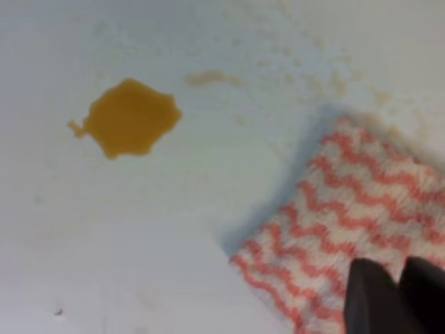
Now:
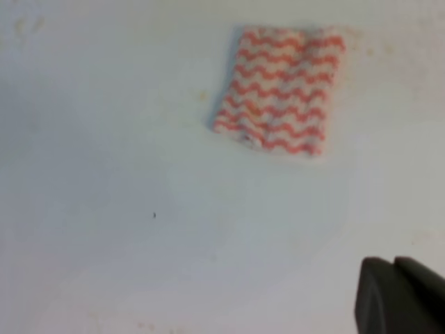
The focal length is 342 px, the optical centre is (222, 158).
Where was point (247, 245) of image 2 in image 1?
out of view
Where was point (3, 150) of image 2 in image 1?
out of view
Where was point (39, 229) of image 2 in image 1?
out of view
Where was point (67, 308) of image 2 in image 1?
out of view
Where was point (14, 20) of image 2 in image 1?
out of view
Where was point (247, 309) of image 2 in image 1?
out of view
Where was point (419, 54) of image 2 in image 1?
out of view
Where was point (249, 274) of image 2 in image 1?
out of view
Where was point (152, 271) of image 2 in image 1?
out of view
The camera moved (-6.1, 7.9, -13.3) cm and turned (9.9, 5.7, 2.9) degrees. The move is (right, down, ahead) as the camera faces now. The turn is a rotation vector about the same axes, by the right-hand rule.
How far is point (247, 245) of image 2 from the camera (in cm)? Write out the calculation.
Match in image 1: out of view, so can't triangulate
Depth ≈ 33.2 cm
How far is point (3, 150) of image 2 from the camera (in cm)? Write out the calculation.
Match in image 1: out of view, so can't triangulate
Depth ≈ 41.0 cm
